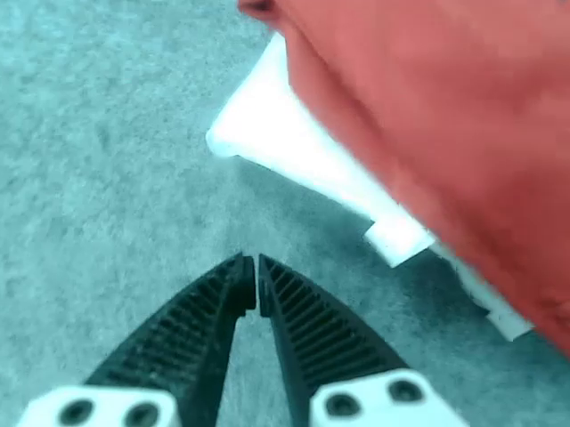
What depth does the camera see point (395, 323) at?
About 17.0cm
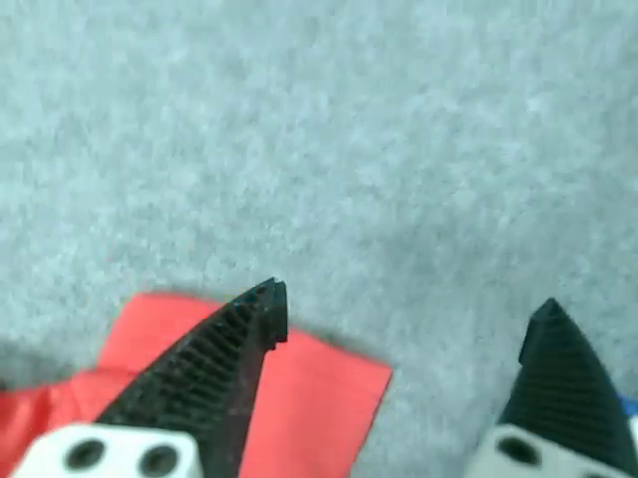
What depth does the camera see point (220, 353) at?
About 10.0cm
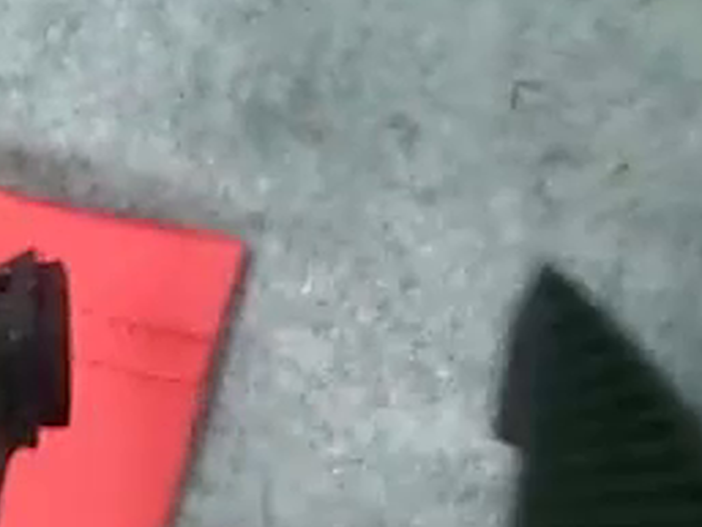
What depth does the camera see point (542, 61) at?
About 14.6cm
